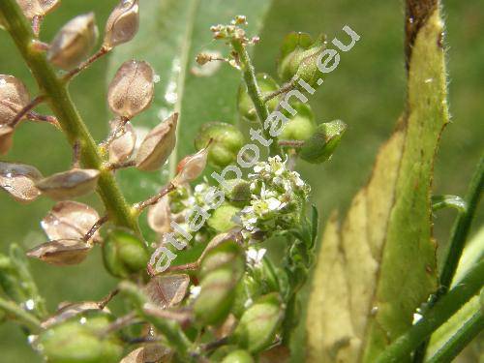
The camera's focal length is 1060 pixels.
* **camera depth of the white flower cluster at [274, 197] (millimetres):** 95
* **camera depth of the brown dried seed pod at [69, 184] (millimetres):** 85
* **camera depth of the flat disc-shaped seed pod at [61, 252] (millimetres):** 90
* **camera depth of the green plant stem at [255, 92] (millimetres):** 97
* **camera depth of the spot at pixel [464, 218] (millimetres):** 97
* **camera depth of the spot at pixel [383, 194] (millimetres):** 107
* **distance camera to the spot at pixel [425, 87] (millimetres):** 97
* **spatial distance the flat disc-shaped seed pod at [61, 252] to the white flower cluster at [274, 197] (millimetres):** 20
